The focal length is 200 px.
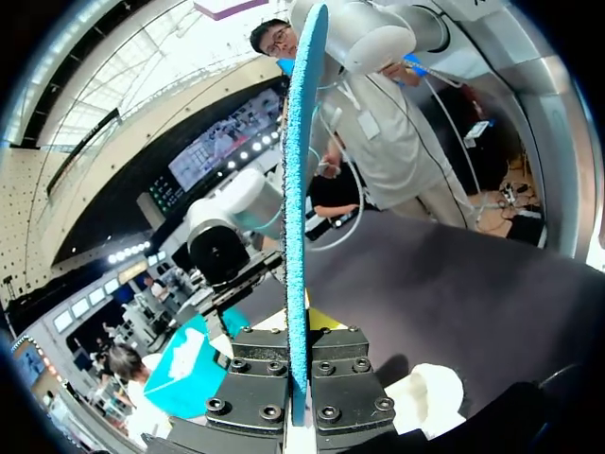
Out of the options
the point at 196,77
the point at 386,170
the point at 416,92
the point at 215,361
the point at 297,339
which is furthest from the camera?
the point at 196,77

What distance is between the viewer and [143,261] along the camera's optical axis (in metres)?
4.906

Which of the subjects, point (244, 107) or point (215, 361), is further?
point (244, 107)

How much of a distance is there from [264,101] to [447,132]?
5.749 m

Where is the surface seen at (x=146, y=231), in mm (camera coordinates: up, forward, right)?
(2, 5071, -4969)

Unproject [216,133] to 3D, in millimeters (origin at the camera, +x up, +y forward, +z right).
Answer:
(2949, 5168, -2541)

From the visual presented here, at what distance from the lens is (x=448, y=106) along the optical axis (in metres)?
1.045

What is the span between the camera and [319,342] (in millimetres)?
74

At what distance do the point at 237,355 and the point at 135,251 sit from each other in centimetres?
729.5

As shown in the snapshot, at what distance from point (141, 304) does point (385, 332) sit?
606.5 cm

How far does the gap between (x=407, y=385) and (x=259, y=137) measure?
6.427m

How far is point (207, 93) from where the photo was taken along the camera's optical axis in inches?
172.04

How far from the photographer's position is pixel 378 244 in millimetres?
560

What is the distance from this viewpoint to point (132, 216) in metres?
4.699

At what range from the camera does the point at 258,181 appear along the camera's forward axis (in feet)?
1.290

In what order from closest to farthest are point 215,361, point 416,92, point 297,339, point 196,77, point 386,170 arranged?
point 297,339
point 215,361
point 386,170
point 416,92
point 196,77

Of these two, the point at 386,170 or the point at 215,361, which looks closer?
the point at 215,361

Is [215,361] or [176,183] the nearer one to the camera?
[215,361]

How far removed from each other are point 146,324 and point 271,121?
695.4cm

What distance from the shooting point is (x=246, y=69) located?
4.414m

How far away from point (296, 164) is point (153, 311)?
6.150 meters

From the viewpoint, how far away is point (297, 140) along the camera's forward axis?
6.1 centimetres

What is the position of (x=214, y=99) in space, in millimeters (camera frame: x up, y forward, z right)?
(3856, 4539, -2545)
